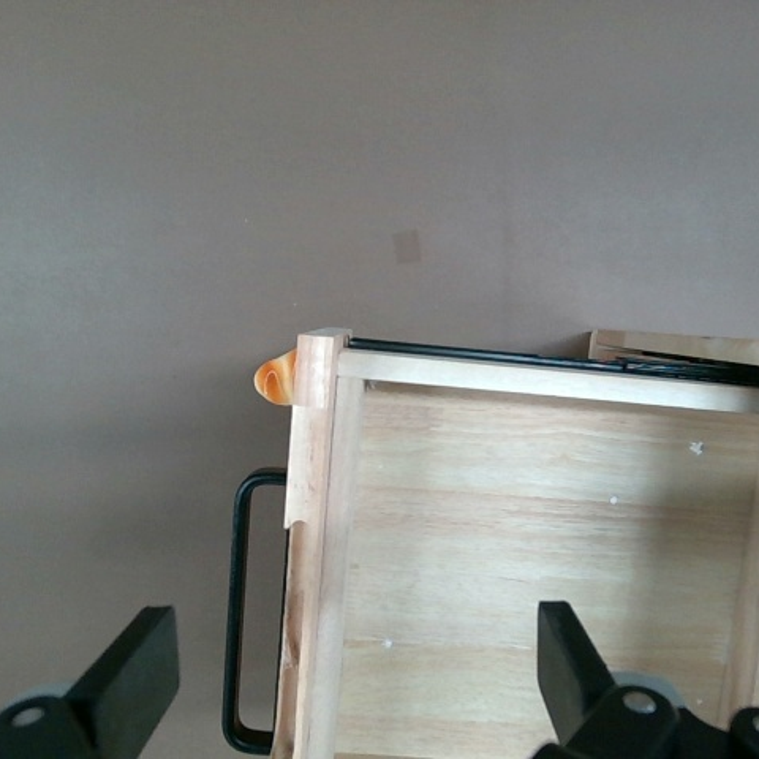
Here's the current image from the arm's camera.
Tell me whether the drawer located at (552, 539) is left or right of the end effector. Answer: right
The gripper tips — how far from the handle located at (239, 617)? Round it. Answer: 21 centimetres
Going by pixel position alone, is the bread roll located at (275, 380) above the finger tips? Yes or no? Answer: yes
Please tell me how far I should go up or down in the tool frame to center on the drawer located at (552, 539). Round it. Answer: down 8 centimetres
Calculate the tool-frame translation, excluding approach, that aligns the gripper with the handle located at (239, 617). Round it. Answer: left 8 centimetres / down 11 centimetres
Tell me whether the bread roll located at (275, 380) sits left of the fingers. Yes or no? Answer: yes
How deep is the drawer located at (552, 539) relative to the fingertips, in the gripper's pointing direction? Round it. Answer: 22 centimetres
